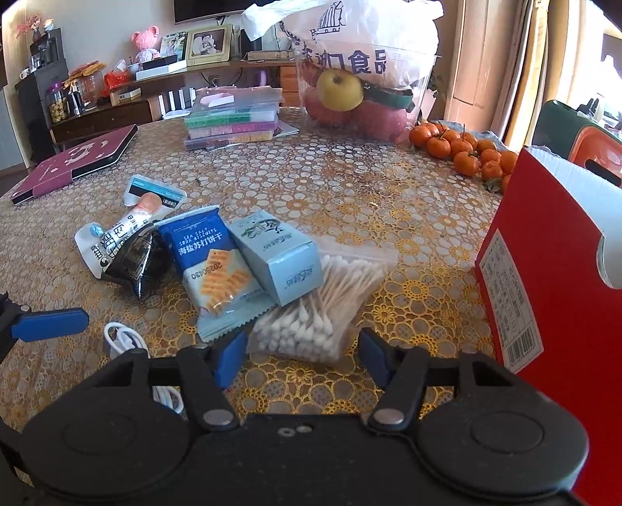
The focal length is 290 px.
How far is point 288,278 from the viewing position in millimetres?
153

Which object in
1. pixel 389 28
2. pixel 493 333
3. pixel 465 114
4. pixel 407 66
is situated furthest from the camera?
pixel 465 114

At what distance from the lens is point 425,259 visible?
0.716 ft

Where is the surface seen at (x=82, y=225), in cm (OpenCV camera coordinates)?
(-25.0, -4.5, 25.3)

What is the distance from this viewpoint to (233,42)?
4.509 feet

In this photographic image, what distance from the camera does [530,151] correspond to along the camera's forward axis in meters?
0.136

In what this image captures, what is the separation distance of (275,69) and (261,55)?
143mm

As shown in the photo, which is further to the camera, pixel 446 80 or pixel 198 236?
pixel 446 80

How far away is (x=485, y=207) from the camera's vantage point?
0.916 feet

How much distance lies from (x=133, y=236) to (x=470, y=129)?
5.247 feet

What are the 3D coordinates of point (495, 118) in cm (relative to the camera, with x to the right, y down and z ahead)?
(93.1, -72.1, 105.9)

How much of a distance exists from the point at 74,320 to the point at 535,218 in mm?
292

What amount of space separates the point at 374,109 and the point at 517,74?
45.06 inches

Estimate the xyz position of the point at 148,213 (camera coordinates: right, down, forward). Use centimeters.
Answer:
(-14.8, -4.9, 24.2)

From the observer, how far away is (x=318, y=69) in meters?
0.327

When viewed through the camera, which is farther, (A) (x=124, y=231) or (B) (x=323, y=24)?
(B) (x=323, y=24)

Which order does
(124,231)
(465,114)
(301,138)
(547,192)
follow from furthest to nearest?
(465,114) → (301,138) → (124,231) → (547,192)

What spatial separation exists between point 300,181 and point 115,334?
0.230 meters

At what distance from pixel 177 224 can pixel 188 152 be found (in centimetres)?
23.8

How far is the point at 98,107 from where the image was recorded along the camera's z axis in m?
1.461

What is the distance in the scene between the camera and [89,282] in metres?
0.195

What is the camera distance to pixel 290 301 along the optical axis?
0.160m
